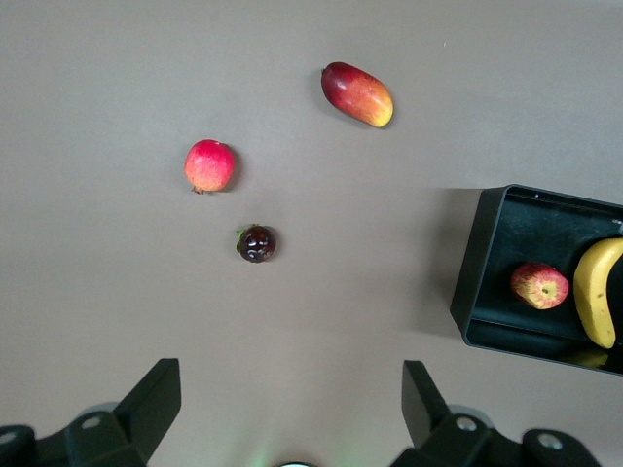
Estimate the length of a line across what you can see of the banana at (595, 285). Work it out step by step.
True size ≈ 16.3 cm
Opposite edges: (591, 339), (600, 241)
Size in the image = √((600 − 591)² + (339 − 241)²) = 98 px
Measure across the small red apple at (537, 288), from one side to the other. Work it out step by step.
True size ≈ 6.7 cm
Opposite edges: (529, 305), (549, 266)
Size in the image = √((549 − 529)² + (305 − 266)²) = 44 px
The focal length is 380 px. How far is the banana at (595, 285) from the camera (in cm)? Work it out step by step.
Depth = focal length × true size / size in the image = 380 × 16.3 / 98 = 63.2 cm
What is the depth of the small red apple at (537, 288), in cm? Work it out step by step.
Depth = focal length × true size / size in the image = 380 × 6.7 / 44 = 57.9 cm
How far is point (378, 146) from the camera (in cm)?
60.9
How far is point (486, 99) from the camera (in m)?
0.589
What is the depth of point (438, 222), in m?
0.626
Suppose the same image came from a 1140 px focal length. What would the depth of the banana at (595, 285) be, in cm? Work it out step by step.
Depth = focal length × true size / size in the image = 1140 × 16.3 / 98 = 189.6 cm
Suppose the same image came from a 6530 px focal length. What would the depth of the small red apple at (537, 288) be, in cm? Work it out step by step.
Depth = focal length × true size / size in the image = 6530 × 6.7 / 44 = 994.3 cm
